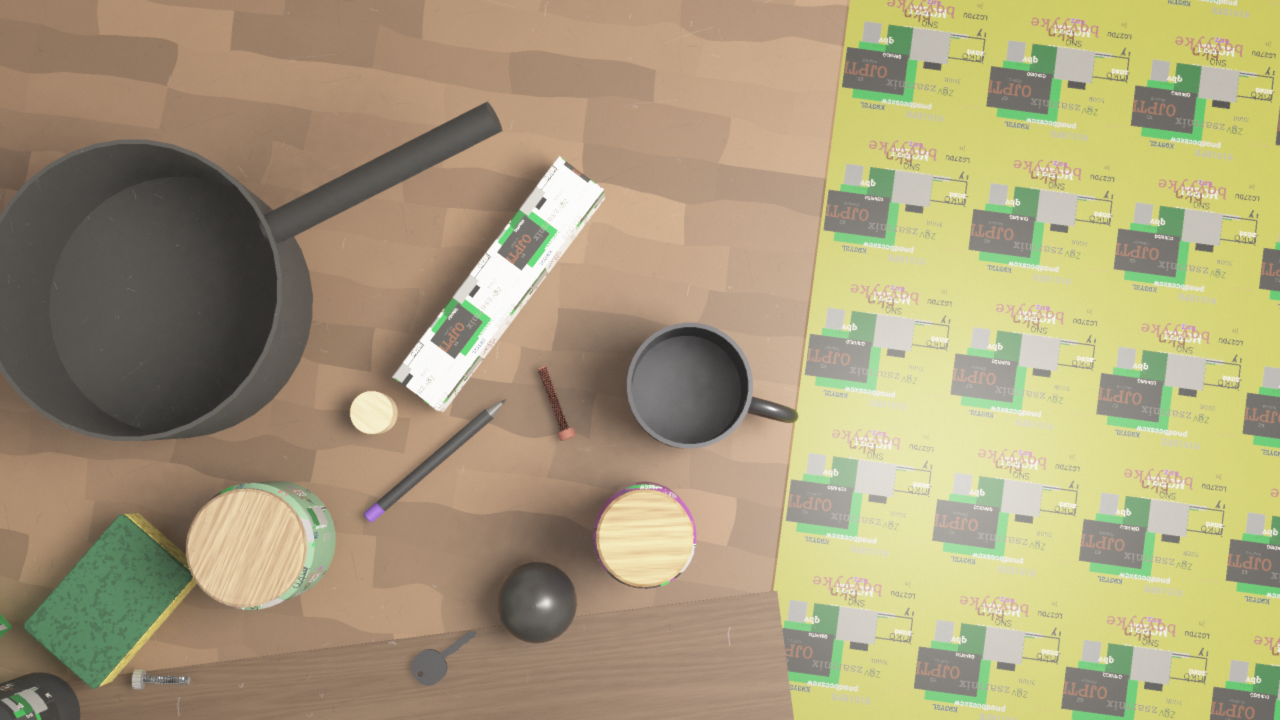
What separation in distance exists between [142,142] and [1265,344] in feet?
5.110

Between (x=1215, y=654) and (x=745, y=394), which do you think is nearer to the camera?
(x=745, y=394)

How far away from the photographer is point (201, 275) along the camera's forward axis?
117.5 centimetres

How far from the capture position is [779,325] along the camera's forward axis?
3.859 ft

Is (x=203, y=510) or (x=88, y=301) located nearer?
(x=203, y=510)

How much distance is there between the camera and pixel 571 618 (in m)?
1.126

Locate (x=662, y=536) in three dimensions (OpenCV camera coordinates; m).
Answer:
(0.014, 0.113, 1.035)

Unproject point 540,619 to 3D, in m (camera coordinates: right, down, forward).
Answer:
(-0.068, 0.178, 1.109)

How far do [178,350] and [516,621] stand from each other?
12.50 inches

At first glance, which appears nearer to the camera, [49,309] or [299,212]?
[299,212]

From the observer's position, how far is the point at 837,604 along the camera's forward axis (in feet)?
6.878

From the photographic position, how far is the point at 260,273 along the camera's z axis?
46.26 inches

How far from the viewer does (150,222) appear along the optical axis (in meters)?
1.177

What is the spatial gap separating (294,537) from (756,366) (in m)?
0.349

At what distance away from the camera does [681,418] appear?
116.9 cm

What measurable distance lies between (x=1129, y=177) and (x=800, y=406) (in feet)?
1.736

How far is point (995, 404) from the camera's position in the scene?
2111 mm
